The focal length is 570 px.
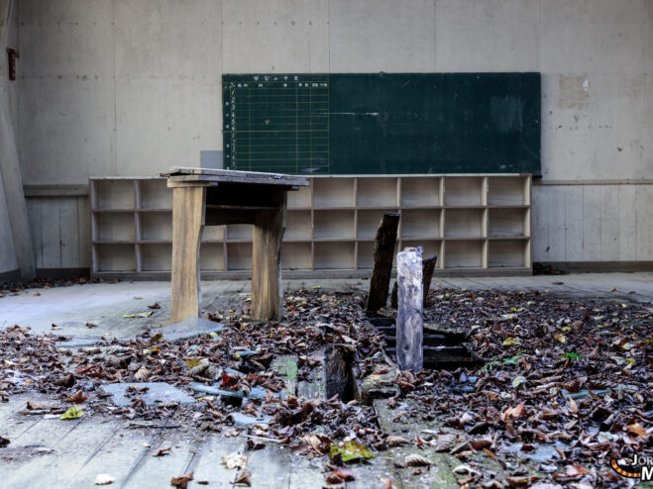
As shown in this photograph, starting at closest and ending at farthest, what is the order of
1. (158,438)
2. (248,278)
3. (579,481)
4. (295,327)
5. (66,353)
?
(579,481)
(158,438)
(66,353)
(295,327)
(248,278)

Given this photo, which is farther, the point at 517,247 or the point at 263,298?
the point at 517,247

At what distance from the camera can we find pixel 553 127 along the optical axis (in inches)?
278

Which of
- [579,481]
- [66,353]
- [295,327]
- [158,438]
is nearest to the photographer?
[579,481]

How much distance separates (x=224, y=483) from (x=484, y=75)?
6.63 metres

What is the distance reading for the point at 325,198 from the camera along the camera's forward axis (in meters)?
7.05

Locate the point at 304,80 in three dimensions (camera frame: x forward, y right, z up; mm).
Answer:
(7010, -269, 2031)

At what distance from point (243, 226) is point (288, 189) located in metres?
3.27

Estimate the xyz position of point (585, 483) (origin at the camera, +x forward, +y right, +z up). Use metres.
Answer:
(1.31, 0.61, -0.56)

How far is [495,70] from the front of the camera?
7.05m

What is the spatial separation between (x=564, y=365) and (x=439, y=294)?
8.48ft

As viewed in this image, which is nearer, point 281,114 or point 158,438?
point 158,438

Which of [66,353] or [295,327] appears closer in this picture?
[66,353]

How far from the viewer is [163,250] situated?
7034mm

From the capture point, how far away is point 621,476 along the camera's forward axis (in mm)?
1339

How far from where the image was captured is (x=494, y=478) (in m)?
1.37

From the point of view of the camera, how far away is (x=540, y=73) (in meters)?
7.05

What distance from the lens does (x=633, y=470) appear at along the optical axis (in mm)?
1375

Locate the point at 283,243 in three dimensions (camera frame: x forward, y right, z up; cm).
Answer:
(685, -51, 2)

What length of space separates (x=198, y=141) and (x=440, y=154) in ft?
9.88

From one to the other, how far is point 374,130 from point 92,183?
3421 millimetres

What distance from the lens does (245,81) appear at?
7.04 meters

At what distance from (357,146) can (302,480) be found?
19.3 feet
